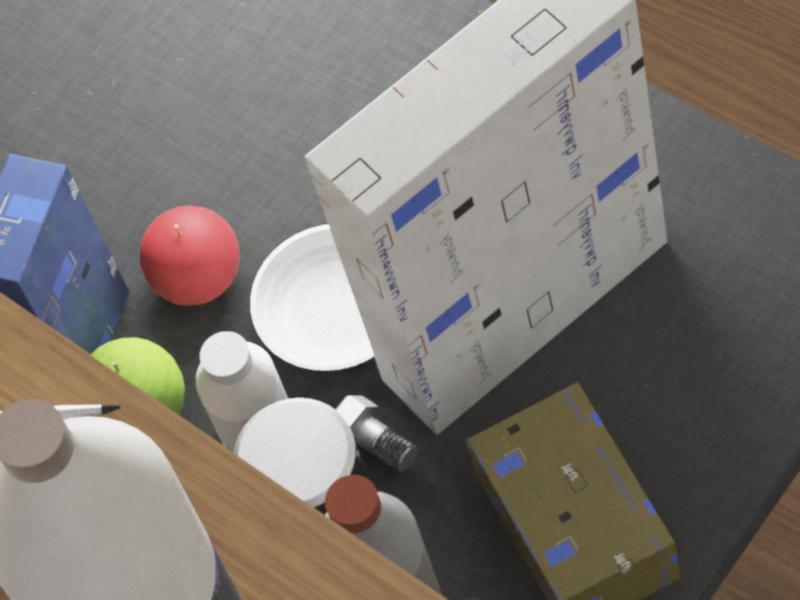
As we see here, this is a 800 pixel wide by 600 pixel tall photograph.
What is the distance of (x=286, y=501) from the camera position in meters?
1.423

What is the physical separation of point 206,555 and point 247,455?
0.431 meters

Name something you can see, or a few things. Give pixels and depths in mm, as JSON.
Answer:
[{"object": "bolt", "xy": [376, 433], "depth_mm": 1741}]

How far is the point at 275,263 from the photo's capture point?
1815mm

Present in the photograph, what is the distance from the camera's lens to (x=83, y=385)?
1472 millimetres

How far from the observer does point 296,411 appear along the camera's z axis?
1.661 meters

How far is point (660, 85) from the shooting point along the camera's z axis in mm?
2576

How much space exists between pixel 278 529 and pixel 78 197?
0.386 meters

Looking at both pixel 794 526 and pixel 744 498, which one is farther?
pixel 794 526

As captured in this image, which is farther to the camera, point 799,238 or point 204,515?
point 799,238

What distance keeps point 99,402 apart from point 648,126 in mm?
403

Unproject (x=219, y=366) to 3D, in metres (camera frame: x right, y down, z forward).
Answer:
(-0.110, 0.040, 1.687)

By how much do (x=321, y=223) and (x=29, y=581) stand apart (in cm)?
72.1

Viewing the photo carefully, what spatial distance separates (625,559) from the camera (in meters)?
1.642

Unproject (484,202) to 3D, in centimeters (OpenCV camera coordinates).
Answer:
(4.9, -5.6, 159.6)

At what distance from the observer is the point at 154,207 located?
187.3 cm

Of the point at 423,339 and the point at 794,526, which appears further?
the point at 794,526

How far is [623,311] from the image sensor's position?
1.784 meters
